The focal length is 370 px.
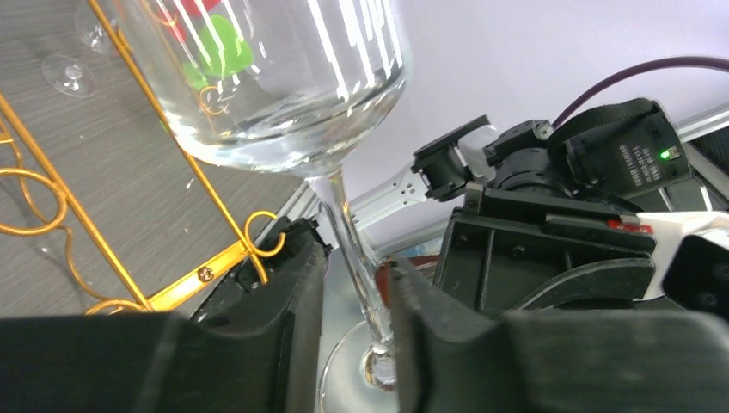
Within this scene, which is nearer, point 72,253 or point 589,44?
point 72,253

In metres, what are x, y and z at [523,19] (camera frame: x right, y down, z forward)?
(0.301, -0.355, 0.695)

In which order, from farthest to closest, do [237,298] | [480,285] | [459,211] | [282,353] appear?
1. [237,298]
2. [459,211]
3. [480,285]
4. [282,353]

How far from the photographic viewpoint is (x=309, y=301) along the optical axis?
9.3 centimetres

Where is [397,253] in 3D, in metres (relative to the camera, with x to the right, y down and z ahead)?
(0.091, 0.126, 1.023)

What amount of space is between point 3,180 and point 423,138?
71.9 centimetres

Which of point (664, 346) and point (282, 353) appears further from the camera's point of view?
point (282, 353)

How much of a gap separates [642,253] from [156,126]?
0.683 meters

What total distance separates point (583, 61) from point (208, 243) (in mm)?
766

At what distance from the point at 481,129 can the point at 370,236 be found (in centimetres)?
55.3

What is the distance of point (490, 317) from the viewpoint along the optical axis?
0.168 meters

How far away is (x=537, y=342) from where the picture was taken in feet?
0.107

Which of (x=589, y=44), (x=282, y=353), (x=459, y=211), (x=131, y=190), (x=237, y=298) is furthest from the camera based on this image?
(x=589, y=44)

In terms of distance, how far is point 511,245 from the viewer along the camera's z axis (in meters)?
0.197

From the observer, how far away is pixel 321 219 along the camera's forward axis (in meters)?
0.639

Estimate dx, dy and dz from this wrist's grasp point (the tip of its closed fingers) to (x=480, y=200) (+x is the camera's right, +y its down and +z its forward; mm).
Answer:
(69, -22, 61)

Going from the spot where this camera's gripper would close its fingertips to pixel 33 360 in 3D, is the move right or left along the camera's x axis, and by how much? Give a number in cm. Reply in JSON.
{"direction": "left", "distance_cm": 2.5}

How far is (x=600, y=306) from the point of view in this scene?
0.187 m

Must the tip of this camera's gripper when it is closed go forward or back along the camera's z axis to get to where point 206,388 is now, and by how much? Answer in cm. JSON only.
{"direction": "back", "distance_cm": 10.9}

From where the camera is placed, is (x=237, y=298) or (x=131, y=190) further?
(x=237, y=298)

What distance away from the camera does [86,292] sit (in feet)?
1.494

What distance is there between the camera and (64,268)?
1.469 ft

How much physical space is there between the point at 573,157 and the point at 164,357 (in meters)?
0.286

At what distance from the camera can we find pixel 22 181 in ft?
1.462

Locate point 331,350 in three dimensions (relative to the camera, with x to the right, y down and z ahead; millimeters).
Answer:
(-68, 292, 756)

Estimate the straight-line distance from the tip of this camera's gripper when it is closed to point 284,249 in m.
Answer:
0.553

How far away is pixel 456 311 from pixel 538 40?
0.780m
